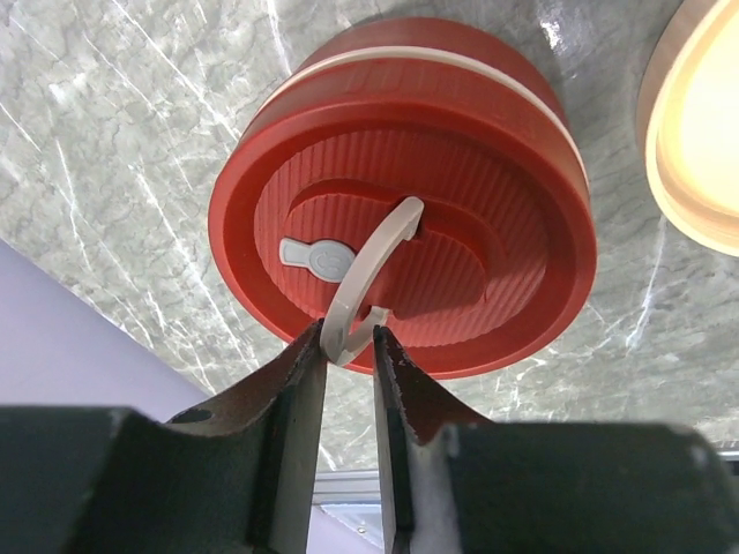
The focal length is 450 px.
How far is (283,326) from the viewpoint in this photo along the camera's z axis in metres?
0.17

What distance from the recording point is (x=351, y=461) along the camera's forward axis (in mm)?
409

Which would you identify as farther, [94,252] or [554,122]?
[94,252]

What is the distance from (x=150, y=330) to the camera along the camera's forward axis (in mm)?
316

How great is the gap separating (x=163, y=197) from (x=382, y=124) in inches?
6.21

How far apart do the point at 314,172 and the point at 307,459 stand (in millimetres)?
73

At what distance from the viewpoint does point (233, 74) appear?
171mm

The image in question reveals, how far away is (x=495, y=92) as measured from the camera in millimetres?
107

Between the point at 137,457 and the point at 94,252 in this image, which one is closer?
the point at 137,457

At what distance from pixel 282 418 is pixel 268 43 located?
139mm

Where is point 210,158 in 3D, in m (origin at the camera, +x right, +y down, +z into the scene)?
(-0.070, -0.054, 0.201)

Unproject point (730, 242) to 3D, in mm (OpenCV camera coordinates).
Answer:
(130, -13, 161)

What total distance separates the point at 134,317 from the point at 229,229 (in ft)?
0.69

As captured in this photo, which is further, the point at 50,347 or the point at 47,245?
the point at 50,347

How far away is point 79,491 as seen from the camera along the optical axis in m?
0.03

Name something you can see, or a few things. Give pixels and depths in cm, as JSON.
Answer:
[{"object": "red round lunch box container", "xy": [404, 192], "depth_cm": 12.2}]

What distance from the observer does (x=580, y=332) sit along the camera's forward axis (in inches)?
9.18

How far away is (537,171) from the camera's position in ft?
0.34
